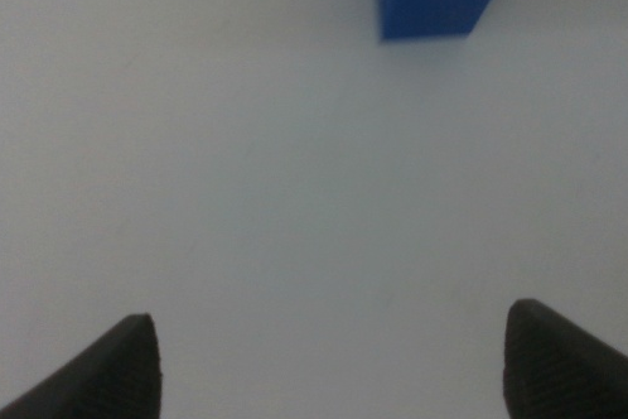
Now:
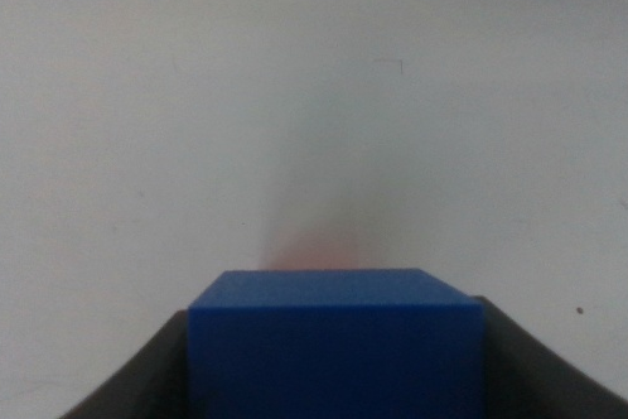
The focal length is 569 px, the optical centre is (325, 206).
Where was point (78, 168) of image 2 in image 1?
[537, 134]
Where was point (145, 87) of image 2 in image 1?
[581, 62]
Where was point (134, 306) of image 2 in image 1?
[607, 250]
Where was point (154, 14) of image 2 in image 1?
[576, 1]
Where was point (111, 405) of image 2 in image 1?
on the gripper
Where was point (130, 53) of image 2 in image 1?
[562, 35]
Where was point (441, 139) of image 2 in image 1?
out of view
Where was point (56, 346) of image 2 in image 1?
[546, 288]
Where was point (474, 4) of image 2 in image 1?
out of view
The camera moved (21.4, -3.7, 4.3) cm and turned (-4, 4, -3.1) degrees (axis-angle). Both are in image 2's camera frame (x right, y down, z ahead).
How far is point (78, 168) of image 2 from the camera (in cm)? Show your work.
Match in image 1: (537, 134)
Lens distortion: small
Without the rotation = (537, 134) rotated by (4, -4, 3.1) degrees = (499, 106)
Disparity in x = 499 - 78 = 421 px
Pixels from centre = 499 - 325 = 174 px
Depth = (focal length * move right - pixels from centre * move ahead) / disparity = (569 * 21.4 - 174 * 4.3) / 421 = (12176.6 - 748.2) / 421 = 11428.4 / 421 = 27.1 cm
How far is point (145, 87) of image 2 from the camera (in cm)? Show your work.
Match in image 1: (581, 62)
Lens distortion: small
Without the rotation = (581, 62) rotated by (4, -4, 3.1) degrees = (547, 37)
Disparity in x = 547 - 145 = 402 px
Pixels from centre = 547 - 325 = 222 px
Depth = (focal length * move right - pixels from centre * move ahead) / disparity = (569 * 21.4 - 222 * 4.3) / 402 = (12176.6 - 954.6) / 402 = 11222 / 402 = 27.9 cm
